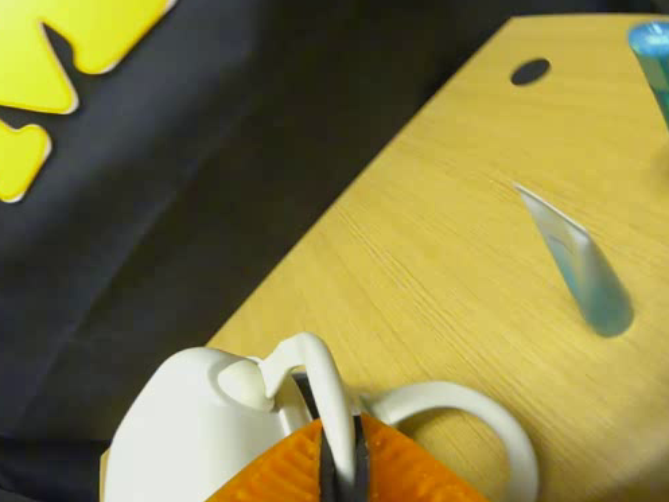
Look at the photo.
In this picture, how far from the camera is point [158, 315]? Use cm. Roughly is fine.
It's roughly 52 cm from the lens.

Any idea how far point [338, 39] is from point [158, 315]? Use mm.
approx 438 mm

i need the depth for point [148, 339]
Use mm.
Looks like 529 mm.

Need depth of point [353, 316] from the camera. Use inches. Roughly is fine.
Around 16 in.

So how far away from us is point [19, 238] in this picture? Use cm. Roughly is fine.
I'd say 41 cm.

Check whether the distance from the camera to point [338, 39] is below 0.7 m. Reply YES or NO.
YES

